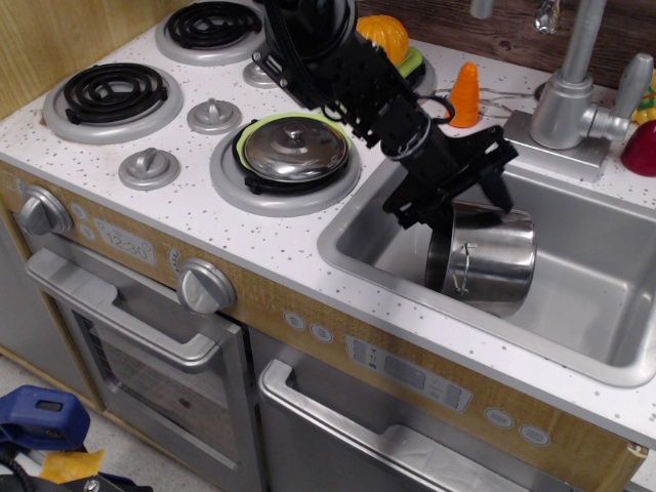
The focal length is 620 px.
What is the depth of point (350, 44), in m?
0.314
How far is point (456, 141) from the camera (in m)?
0.461
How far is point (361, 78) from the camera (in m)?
0.366
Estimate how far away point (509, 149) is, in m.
0.450
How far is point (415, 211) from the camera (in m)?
0.474
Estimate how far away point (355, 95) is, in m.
0.379
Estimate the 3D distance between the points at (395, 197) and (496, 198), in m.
0.077
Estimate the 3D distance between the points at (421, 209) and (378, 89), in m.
0.101
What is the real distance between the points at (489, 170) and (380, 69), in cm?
12.5
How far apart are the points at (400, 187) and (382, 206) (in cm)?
2.0
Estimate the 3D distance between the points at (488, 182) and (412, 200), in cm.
5.8
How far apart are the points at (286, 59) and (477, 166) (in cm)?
19.0
